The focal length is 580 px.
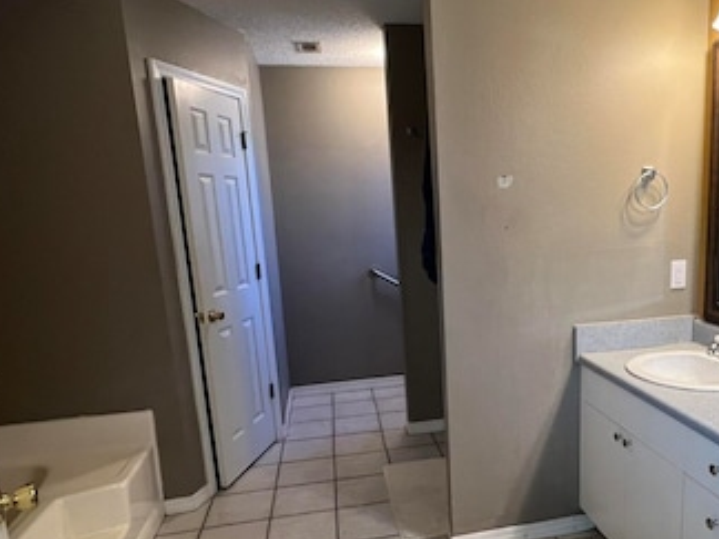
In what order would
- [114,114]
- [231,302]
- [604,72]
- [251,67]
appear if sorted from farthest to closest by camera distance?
[251,67] → [231,302] → [114,114] → [604,72]

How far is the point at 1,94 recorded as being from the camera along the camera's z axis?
270cm

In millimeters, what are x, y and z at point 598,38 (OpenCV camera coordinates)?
(895, -848, 2082)

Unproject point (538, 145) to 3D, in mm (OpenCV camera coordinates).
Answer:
(678, -456, 2101)

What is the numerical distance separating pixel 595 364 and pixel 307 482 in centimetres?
174

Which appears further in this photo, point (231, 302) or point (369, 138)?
point (369, 138)

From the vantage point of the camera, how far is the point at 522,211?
2.13 m

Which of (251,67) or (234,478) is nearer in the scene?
(234,478)

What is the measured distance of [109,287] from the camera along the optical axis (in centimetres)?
280

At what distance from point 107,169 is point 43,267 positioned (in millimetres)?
503

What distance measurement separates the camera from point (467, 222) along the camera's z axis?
2117 millimetres

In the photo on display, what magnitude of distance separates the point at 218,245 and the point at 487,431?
5.60 ft

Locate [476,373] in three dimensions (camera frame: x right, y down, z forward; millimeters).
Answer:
(470, 414, 2191)

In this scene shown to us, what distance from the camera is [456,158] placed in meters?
2.09

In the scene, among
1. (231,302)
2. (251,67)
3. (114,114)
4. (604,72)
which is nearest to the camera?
(604,72)

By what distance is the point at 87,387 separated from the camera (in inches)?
111

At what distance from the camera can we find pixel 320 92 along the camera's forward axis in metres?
4.40

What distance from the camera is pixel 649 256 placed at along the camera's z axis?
2.17 metres

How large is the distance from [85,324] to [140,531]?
3.06ft

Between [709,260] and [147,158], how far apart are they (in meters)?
2.42

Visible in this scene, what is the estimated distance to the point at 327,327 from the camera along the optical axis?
4600mm

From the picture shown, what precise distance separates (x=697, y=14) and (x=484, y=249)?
48.0 inches

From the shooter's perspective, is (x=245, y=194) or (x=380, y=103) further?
(x=380, y=103)
